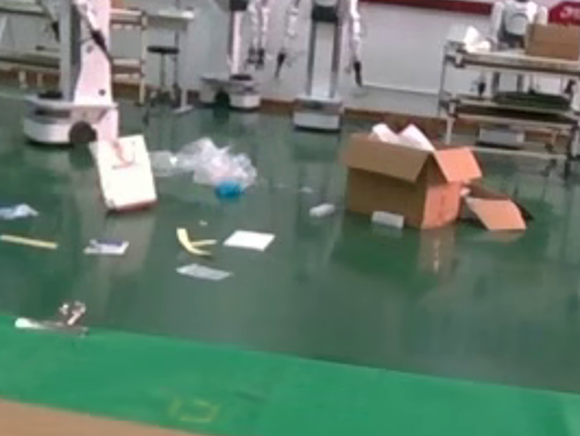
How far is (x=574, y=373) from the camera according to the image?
2.779 meters

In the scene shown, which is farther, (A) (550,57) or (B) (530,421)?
(A) (550,57)

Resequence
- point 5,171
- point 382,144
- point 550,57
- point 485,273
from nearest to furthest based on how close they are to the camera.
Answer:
point 485,273 → point 382,144 → point 5,171 → point 550,57

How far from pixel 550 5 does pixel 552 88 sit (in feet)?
2.085

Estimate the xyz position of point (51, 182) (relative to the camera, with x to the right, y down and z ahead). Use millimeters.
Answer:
(-1303, -184, 4910)

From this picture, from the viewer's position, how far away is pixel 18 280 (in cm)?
331.5

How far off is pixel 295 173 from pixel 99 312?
2.697m

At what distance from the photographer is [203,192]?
16.075ft

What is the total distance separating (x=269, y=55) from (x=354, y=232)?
3.302 meters

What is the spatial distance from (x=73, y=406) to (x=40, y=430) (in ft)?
0.167

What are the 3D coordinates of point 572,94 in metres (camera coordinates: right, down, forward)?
(2.272, -0.987, 6.838)

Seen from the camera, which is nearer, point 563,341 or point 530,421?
point 530,421

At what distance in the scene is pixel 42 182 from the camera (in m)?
4.893

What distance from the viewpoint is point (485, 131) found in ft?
22.896

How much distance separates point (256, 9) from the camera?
719.8cm

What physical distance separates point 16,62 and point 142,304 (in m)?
4.844

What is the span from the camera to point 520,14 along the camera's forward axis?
6.780 m

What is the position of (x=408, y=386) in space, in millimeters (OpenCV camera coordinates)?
(116, 165, 817)

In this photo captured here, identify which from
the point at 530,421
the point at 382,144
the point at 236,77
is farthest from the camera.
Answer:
the point at 236,77

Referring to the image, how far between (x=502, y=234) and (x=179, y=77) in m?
3.783

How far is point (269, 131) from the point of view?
684.9cm

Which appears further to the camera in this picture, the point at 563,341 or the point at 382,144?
the point at 382,144

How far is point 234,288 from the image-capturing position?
340.5 centimetres
